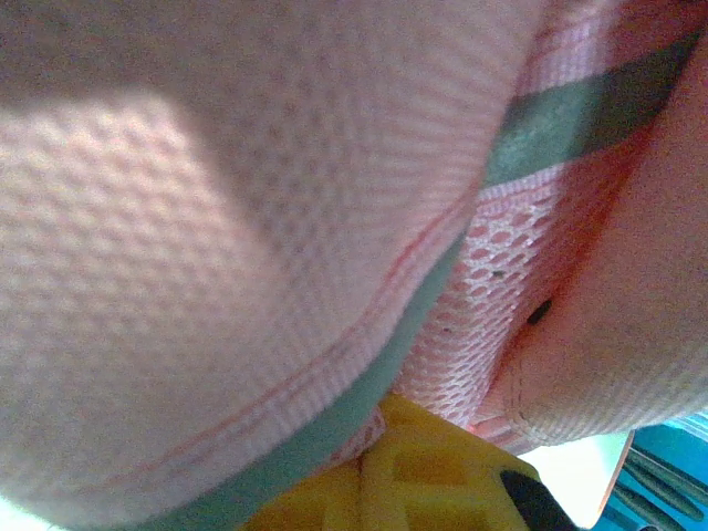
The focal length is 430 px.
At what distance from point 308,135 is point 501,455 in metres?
0.06

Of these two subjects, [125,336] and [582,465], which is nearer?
[125,336]

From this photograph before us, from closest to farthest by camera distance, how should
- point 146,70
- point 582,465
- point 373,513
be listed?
point 146,70 → point 373,513 → point 582,465

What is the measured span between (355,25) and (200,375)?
1.45 inches

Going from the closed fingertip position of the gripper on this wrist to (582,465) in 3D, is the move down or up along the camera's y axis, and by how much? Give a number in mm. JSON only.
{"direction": "down", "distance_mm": 201}

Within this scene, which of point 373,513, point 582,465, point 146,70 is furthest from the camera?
point 582,465

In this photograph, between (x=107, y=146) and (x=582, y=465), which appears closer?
(x=107, y=146)

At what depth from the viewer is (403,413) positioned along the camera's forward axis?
0.08 m

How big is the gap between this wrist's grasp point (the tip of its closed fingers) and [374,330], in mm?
47

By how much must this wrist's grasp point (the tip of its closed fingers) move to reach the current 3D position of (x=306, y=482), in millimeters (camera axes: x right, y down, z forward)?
(-8, -4, -34)

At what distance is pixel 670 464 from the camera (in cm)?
54.6

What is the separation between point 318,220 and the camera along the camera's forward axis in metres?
0.04

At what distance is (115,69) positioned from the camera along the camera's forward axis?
0.03 m

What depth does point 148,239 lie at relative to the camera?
0.04 meters

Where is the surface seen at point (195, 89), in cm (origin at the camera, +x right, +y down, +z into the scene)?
(-1.3, -1.4, 3.4)

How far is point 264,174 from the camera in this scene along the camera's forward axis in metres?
0.04

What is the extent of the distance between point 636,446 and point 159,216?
660 millimetres

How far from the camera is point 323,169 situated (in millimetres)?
41

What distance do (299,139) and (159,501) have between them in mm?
42

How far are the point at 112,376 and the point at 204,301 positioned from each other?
0.037 feet

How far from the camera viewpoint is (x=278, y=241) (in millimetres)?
42

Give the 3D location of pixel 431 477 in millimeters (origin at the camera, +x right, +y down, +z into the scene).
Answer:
(13, 35, 70)

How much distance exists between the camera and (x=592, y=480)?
490mm

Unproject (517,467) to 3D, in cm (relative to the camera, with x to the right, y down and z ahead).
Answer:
(2.4, 3.0, 6.3)

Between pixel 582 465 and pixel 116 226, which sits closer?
pixel 116 226

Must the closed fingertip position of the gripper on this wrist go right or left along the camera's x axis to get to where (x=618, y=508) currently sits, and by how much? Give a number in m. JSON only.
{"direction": "right", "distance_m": 0.397}
